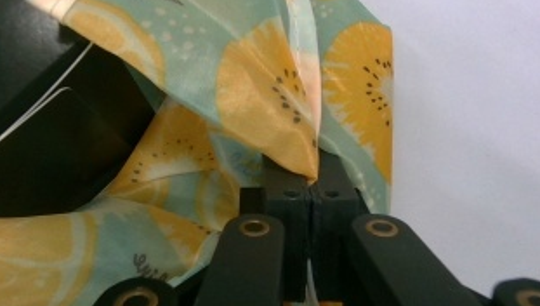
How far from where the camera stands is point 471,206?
4.86 inches

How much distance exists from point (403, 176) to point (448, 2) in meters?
0.07

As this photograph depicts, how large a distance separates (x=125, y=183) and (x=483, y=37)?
0.14 meters

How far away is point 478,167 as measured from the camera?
5.01 inches

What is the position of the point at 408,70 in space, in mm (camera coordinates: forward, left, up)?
(137, -50, 30)

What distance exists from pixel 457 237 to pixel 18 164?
12.2 centimetres

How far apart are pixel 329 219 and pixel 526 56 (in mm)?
117

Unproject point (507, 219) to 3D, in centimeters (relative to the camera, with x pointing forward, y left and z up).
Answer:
(12.3, -7.6, -2.1)

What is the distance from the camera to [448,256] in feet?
0.39

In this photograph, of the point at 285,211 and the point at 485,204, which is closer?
the point at 285,211

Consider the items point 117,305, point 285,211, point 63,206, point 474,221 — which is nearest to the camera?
point 117,305

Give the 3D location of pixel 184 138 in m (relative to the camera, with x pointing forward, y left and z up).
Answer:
(0.100, 0.023, 0.004)

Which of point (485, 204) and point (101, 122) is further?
point (485, 204)

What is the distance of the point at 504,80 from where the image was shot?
13.7 centimetres

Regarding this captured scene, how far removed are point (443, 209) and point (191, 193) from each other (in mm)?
80

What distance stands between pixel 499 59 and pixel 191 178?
0.12 metres

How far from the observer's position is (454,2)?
0.480 feet

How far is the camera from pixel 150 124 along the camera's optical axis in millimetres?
100

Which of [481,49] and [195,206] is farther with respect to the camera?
[481,49]

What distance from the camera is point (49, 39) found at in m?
0.07

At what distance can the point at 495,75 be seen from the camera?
0.452 feet

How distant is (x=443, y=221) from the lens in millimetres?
121

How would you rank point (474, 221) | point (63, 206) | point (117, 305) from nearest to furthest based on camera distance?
point (117, 305), point (63, 206), point (474, 221)
